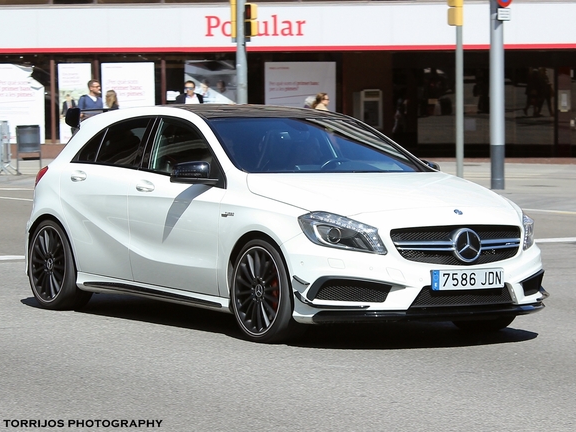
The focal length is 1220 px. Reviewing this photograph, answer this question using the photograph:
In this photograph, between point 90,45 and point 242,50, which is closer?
point 242,50

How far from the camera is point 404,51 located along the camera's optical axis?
101ft

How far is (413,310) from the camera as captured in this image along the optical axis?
716cm

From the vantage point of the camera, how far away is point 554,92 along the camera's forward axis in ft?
105

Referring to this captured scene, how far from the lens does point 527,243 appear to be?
770 cm

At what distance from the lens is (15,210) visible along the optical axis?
1820 centimetres

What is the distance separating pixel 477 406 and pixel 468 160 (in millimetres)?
26515

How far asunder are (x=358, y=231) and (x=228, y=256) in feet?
3.39

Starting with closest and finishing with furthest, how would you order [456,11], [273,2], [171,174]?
1. [171,174]
2. [456,11]
3. [273,2]

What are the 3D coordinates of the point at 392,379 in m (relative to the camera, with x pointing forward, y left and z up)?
(6.55, -0.56, -0.88)

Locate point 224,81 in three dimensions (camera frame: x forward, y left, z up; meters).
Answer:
(31.60, 1.64, 3.48)

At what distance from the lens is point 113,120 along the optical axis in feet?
30.2

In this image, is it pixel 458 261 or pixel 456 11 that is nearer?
pixel 458 261

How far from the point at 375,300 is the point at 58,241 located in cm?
302

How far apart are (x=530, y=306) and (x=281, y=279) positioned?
1577 mm

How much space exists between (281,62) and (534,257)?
2426cm

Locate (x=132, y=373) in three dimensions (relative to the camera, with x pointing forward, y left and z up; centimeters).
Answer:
(669, 85, -86)

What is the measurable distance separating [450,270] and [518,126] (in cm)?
2575

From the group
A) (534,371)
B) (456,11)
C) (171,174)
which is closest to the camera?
(534,371)

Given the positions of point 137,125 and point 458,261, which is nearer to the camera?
point 458,261

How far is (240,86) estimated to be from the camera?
2264 cm

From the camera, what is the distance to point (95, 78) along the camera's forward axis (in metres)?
31.8

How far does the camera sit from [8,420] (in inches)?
220
